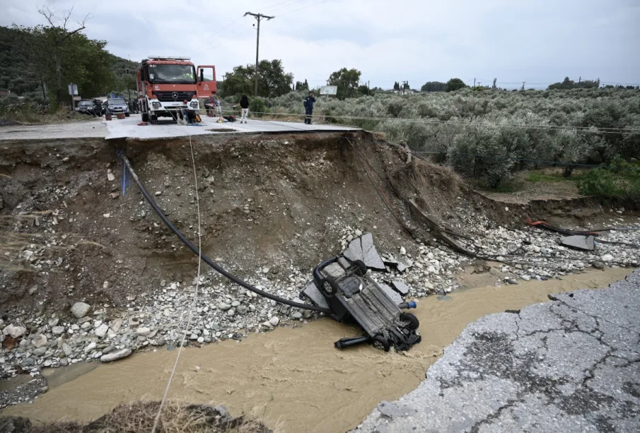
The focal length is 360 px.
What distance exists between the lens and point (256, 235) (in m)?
8.33

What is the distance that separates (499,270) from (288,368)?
20.7ft

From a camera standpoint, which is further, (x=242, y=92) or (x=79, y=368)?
(x=242, y=92)

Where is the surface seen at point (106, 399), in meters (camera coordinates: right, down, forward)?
(-2.97, 2.55, 4.96)

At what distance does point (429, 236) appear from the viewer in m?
10.1

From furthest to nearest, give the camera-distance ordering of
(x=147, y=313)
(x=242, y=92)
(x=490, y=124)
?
(x=242, y=92)
(x=490, y=124)
(x=147, y=313)

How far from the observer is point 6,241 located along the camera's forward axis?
6.76m

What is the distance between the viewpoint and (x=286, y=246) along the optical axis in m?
8.39

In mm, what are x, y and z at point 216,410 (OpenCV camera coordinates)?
(-1208, 2275, 4176)

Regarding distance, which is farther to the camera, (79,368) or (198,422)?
(79,368)

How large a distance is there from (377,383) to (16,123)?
47.1 feet

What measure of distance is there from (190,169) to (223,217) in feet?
4.66

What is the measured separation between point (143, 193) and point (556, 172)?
15.2 meters

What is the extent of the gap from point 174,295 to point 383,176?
6650 mm

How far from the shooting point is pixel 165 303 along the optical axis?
6844 millimetres

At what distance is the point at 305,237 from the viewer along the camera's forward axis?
28.5 feet

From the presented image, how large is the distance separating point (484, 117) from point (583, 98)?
15.4 metres

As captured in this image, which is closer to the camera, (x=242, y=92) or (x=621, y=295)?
(x=621, y=295)

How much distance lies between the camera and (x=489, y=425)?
432 cm

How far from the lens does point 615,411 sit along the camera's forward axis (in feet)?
14.8

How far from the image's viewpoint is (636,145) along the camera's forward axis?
48.6ft

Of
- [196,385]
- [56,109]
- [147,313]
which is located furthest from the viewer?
[56,109]

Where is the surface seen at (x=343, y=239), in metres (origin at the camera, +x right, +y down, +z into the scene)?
(0.59, 0.57, 8.96)
